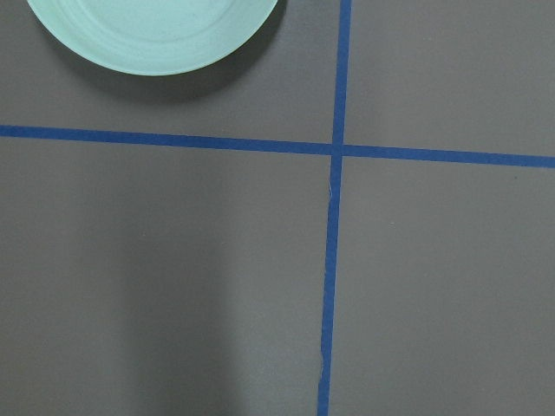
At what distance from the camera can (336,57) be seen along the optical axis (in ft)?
1.160

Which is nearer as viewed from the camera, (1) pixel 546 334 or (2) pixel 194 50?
(2) pixel 194 50

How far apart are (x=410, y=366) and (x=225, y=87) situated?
0.303 metres

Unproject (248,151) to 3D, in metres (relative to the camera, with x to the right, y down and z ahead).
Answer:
(-0.026, -0.049, 0.355)

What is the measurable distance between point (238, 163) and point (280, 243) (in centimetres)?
8.0

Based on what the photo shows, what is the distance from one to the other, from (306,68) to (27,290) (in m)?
0.312

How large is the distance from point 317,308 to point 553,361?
23.1cm

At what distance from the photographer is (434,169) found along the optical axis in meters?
0.360

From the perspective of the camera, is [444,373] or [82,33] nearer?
[82,33]

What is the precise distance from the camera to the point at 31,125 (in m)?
0.344

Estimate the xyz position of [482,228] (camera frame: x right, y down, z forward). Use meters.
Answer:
(0.187, 0.020, 0.365)

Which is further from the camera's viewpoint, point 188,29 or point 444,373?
point 444,373

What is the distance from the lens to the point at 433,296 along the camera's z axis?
0.367m

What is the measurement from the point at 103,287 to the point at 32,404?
0.126 m

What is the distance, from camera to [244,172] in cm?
35.2

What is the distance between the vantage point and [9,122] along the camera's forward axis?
34.4 cm

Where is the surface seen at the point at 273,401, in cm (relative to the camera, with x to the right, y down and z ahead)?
(-0.4, 17.9, 36.7)

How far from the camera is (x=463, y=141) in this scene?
360mm

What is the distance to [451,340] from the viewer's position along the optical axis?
0.369m

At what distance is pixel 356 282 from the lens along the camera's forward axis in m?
0.362

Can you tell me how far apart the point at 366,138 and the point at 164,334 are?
0.251 metres
